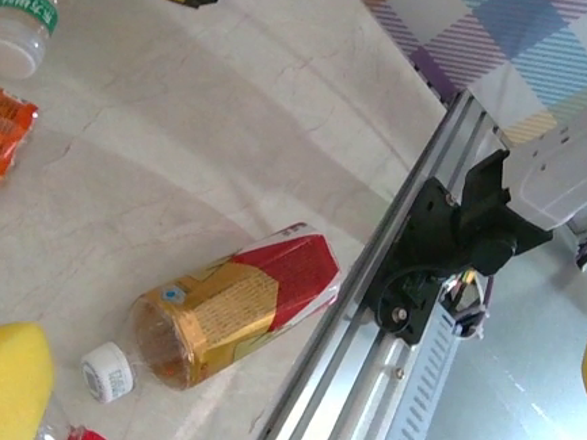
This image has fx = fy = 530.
To put the white cap at 107,370 dead centre, is aiming the camera a bit more to the right the correct fix?
Answer: no
If this photo were printed as a transparency, would the white cap at 107,370 appear on the left or right when viewed face-down?
Answer: right
